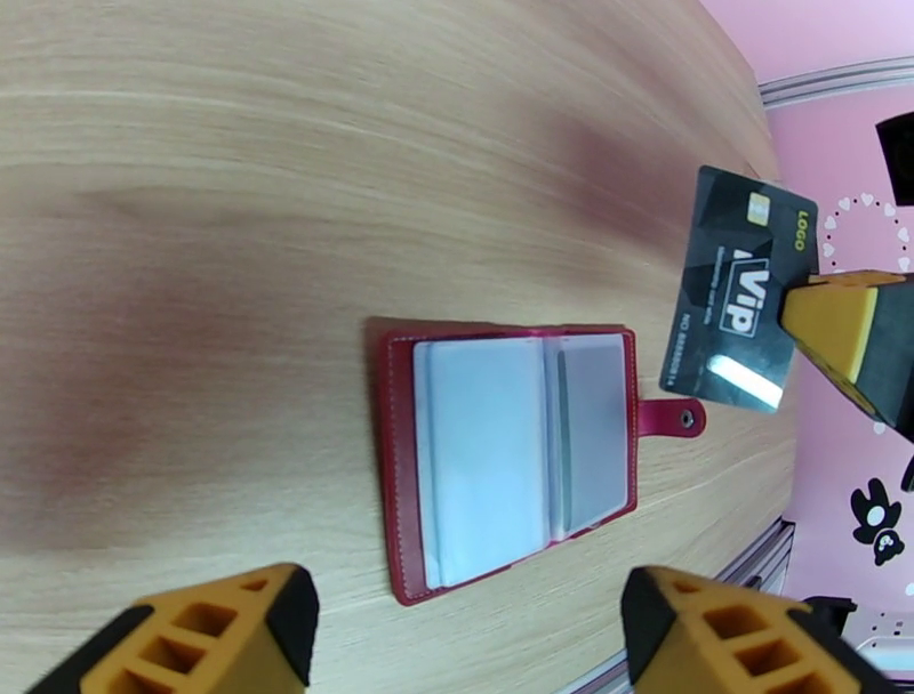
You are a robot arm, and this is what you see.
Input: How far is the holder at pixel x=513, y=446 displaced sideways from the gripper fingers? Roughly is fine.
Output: right 19 millimeters
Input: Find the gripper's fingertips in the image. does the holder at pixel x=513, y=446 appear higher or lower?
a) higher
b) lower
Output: a)
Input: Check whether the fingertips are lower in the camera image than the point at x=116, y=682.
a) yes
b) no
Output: b)
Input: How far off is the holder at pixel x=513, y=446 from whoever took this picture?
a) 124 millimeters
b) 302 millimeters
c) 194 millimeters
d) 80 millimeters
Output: c)
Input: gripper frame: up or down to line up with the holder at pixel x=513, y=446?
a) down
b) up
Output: a)
